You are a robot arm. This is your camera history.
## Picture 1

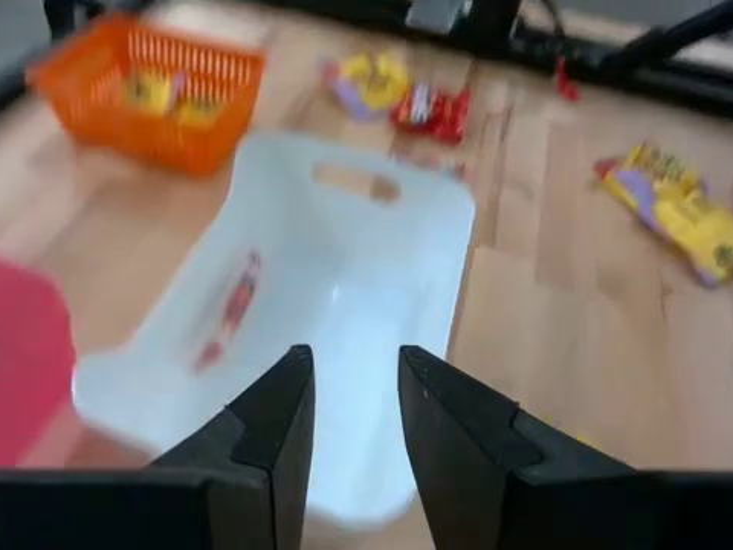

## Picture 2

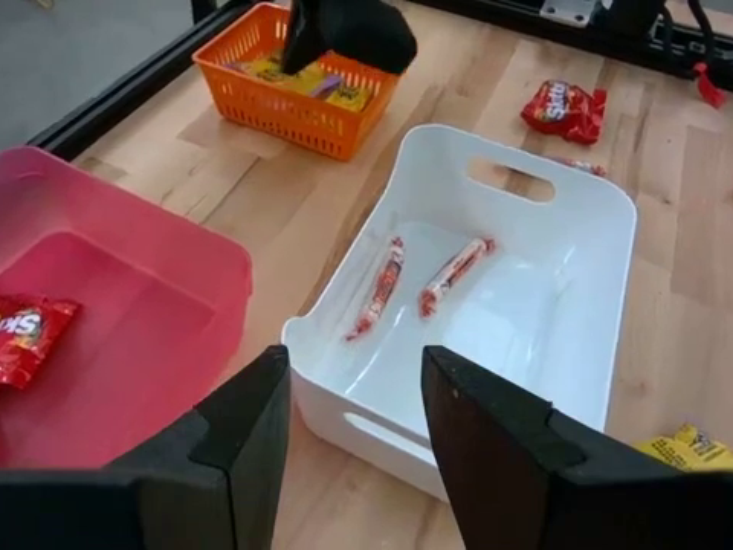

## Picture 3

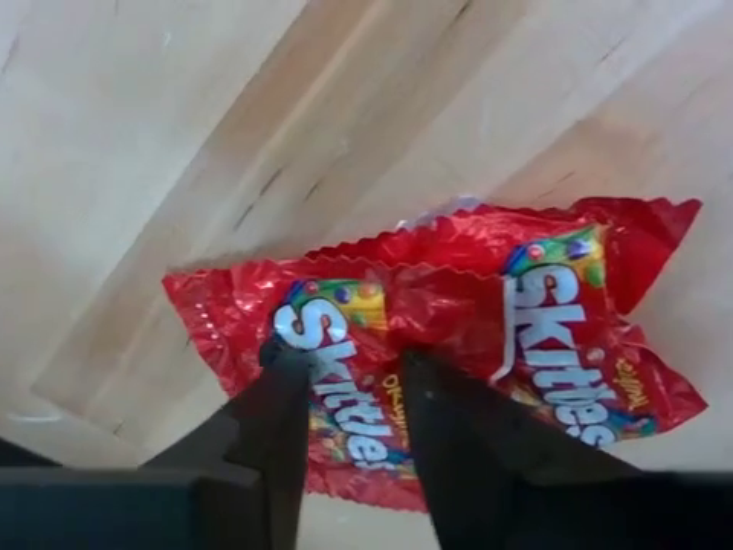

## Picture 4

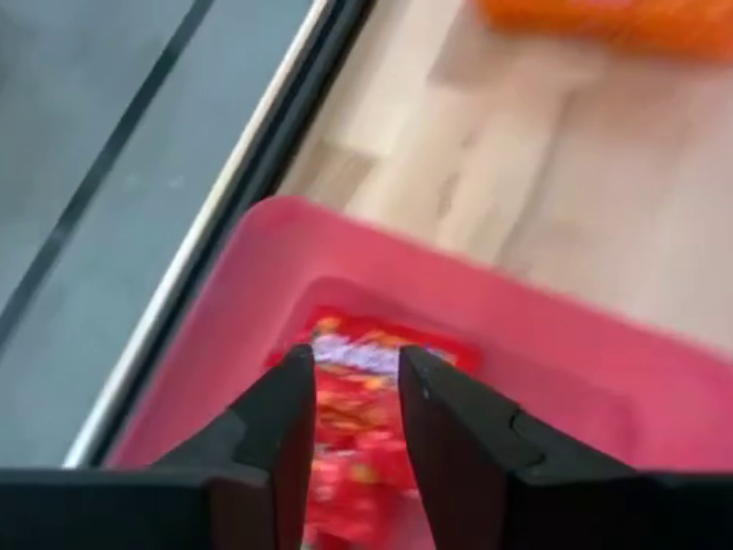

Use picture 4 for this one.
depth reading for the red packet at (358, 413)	21 centimetres.
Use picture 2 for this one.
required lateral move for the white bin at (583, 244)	Right.
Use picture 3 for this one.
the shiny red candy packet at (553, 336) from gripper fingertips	4 centimetres.
